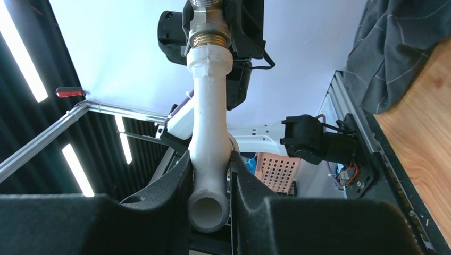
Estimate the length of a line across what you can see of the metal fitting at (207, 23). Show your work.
Actual size ≈ 2.1 cm
Opposite edges: (190, 23), (226, 23)
Size in pixels = 226 - 190 = 36 px
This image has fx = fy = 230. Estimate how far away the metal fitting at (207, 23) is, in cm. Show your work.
Distance from the camera = focal length × actual size / size in pixels = 230 × 2.1 / 36 = 13.4 cm
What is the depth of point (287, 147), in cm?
45.9
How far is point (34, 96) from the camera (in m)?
1.964
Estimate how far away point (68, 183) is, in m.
2.580
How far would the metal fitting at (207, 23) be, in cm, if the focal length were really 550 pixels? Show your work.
Distance from the camera = focal length × actual size / size in pixels = 550 × 2.1 / 36 = 32.1 cm
